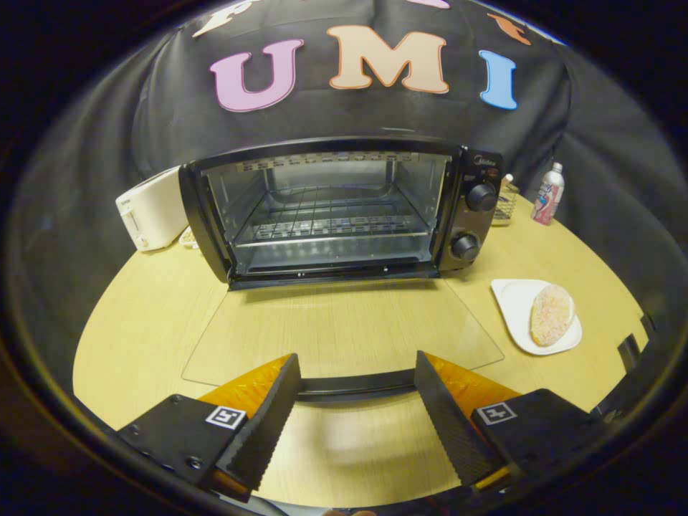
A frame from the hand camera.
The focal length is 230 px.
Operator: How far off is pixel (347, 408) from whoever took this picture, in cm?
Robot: 17.6
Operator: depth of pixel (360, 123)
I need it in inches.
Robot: 22.0
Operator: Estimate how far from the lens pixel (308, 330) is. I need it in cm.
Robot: 25.2
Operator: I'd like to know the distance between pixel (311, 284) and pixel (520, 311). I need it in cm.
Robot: 27.6
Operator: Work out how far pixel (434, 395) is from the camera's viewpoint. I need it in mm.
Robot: 93
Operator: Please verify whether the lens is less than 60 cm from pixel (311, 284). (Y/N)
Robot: Y.
